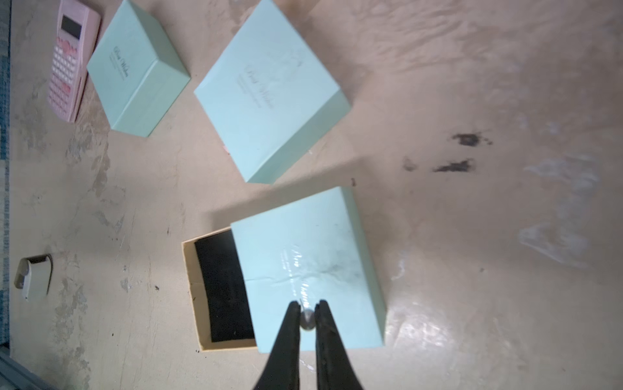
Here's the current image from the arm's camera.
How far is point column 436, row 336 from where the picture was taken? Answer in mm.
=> 150 mm
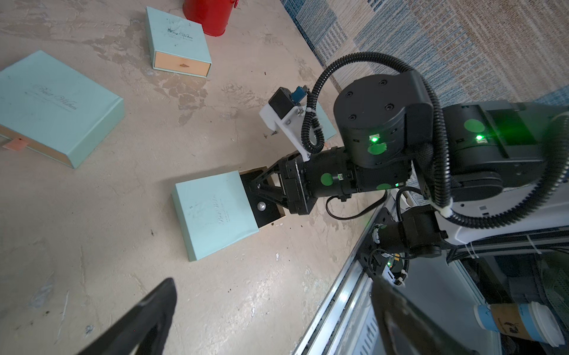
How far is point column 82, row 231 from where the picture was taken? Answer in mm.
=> 208 mm
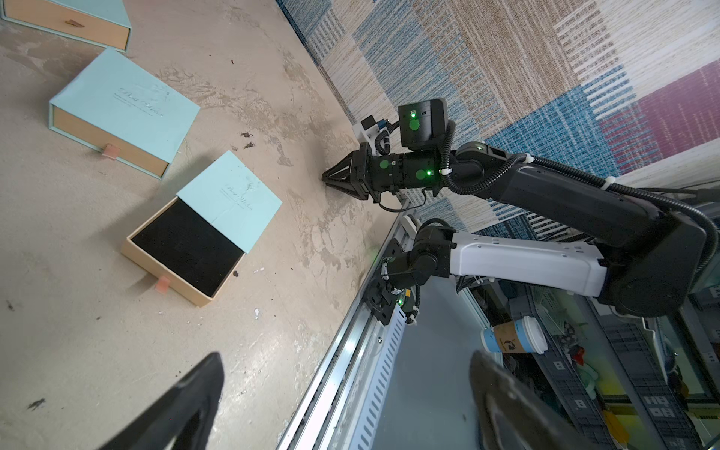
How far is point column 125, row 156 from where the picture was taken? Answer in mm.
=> 251 mm
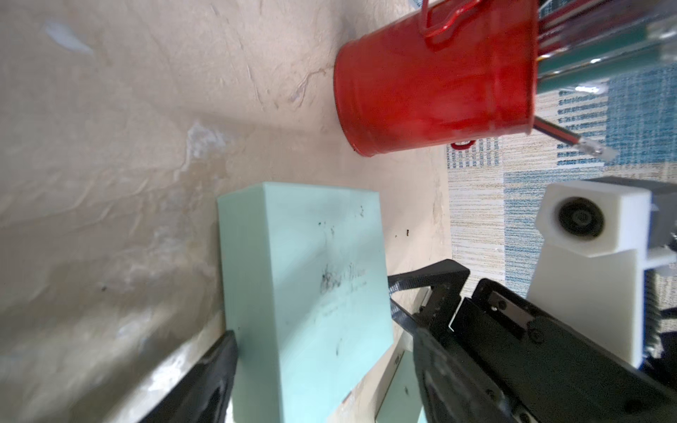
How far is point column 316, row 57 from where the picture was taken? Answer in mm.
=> 159 mm
